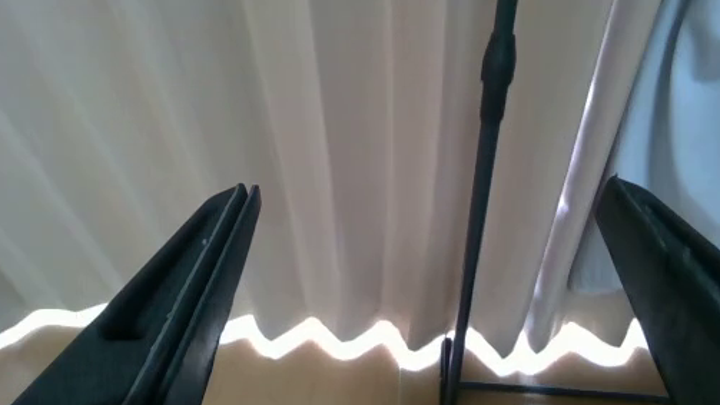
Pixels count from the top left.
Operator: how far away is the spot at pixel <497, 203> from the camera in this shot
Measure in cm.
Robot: About 82.4cm.
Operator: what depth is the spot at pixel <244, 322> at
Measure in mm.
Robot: About 1138mm.
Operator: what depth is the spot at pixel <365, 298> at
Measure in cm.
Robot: About 104.4cm.
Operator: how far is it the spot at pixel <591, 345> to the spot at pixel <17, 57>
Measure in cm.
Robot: About 125.6cm.
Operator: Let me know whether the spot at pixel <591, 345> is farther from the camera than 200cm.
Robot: Nope.
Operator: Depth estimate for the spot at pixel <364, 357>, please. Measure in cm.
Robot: About 110.7cm.
